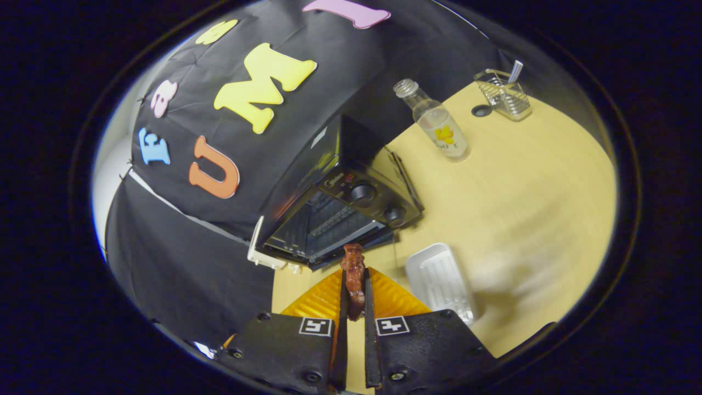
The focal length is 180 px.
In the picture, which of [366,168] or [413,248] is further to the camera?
[413,248]

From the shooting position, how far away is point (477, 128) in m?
0.29

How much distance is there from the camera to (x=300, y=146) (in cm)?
58.7

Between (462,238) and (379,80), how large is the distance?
1.740ft

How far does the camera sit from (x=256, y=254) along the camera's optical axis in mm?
622

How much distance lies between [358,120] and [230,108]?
0.48m

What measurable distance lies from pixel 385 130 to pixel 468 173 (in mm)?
369

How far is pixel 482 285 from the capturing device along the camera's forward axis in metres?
0.16

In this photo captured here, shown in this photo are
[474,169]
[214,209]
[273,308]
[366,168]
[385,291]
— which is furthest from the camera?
[214,209]

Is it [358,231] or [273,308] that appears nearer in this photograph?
[358,231]

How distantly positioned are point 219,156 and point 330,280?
2.565 ft

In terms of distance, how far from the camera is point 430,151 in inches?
14.74

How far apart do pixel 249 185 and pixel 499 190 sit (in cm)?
87.1

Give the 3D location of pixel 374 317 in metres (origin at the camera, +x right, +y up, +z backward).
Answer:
(0.011, -0.067, -0.071)

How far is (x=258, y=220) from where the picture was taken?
89.6 centimetres

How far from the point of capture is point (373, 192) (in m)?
0.23

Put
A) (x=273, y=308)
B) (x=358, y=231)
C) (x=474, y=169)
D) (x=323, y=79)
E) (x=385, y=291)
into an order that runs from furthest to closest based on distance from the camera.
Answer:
(x=273, y=308) > (x=323, y=79) > (x=358, y=231) > (x=474, y=169) > (x=385, y=291)

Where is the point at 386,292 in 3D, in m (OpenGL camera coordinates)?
(0.022, -0.066, -0.097)

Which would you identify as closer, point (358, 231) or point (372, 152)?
point (372, 152)

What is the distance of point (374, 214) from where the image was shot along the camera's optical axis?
26.9cm

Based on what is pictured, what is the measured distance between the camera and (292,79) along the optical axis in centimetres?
40.5

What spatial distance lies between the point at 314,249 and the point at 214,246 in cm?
56.3

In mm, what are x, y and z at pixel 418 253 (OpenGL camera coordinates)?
(104, -92, -253)
